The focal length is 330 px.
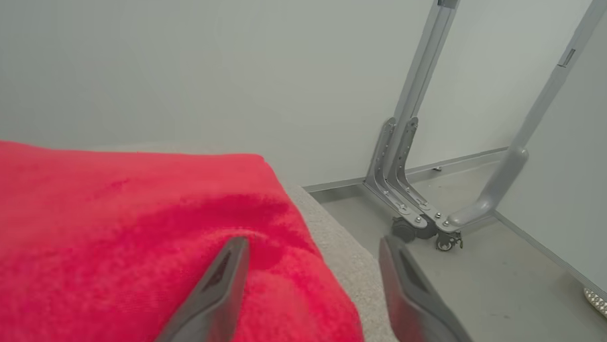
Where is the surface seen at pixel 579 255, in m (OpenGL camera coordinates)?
(0.528, -0.160, -0.599)

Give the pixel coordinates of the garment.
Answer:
[47, 269]

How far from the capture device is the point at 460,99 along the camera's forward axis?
2.907 ft

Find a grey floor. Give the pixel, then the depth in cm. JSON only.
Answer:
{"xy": [516, 323], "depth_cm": 56.9}

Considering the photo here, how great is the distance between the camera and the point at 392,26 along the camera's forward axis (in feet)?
2.234

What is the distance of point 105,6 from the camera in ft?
1.441

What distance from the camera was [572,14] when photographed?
37.20 inches

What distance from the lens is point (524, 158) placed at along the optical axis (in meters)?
0.670

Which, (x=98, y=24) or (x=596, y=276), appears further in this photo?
(x=596, y=276)

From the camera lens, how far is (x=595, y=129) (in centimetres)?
57.3

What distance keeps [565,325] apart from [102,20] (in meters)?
0.911

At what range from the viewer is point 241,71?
0.572m

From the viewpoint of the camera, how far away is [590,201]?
1.906 ft

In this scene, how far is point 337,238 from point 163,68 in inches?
16.39

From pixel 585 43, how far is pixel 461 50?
25.3cm

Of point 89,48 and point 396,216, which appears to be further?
point 396,216

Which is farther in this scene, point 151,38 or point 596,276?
point 596,276

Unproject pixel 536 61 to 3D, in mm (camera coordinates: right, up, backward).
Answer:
(670, 315, -978)

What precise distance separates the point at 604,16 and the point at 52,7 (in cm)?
81.2
